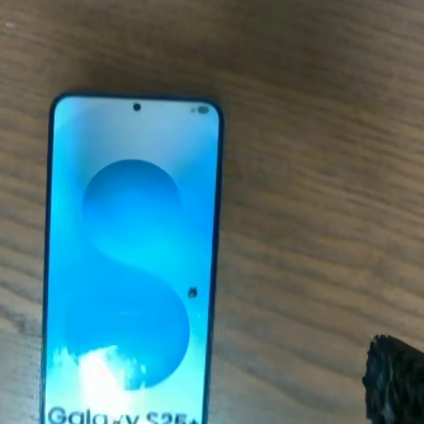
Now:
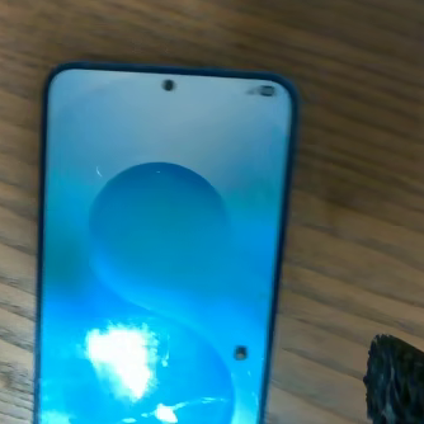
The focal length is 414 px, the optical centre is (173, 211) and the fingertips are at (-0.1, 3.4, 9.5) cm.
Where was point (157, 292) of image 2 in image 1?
[133, 252]
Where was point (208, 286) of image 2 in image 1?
[168, 246]
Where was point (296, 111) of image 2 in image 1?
[223, 123]
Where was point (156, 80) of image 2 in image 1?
[129, 103]
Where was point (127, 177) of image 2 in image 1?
[110, 170]
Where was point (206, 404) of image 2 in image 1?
[168, 335]
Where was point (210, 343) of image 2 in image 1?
[170, 287]
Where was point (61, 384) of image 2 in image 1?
[63, 326]
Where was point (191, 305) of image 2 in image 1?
[156, 260]
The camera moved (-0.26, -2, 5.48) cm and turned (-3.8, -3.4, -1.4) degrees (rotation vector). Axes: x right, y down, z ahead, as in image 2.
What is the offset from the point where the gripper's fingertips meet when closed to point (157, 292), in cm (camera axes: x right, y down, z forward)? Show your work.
Same point in image 1: (133, 252)
Lens distortion: small
With the camera's turn undone = (133, 252) rotated by (3.8, 3.4, 1.4) degrees = (157, 224)
Parallax in y = 224 - 292 = -68 px
Pixels from centre = 224 - 211 = 13 px
Depth = (focal length * move down - pixels from centre * move ahead) / parallax = (414 * (-2) - 13 * 5.48) / (-68) = (-828 - 71.24) / (-68) = -899.24 / (-68) = 13.2 cm
Right of the camera = (x - centre x) * depth / focal length = (157 - 173) * 13.2 / 414 = -0.5 cm
Down from the camera = (y - centre y) * depth / focal length = (292 - 211) * 13.2 / 414 = 2.6 cm
From the fingertips = (right, down, depth) - fingertips = (-0.5, 2.6, 13.2) - (-0.1, 3.4, 9.5) = (-0.4, -0.8, 3.7) cm
Would the fingertips close on that exact spot? no
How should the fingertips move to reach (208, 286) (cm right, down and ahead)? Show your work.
Same point in image 1: (168, 246)
Lens distortion: small
With the camera's turn undone = (168, 246) rotated by (3.8, 3.4, 1.4) degrees = (192, 219)
Parallax in y = 219 - 286 = -67 px
Pixels from centre = 219 - 211 = 8 px
Depth = (focal length * move down - pixels from centre * move ahead) / parallax = (414 * (-2) - 8 * 5.48) / (-67) = (-828 - 43.84) / (-67) = -871.84 / (-67) = 13.0 cm
Right of the camera = (x - centre x) * depth / focal length = (208 - 173) * 13.0 / 414 = 1.1 cm
Down from the camera = (y - centre y) * depth / focal length = (286 - 211) * 13.0 / 414 = 2.4 cm
From the fingertips = (right, down, depth) - fingertips = (1.1, 2.4, 13.0) - (-0.1, 3.4, 9.5) = (1.2, -1.0, 3.5) cm
Would the fingertips close on that exact spot? no
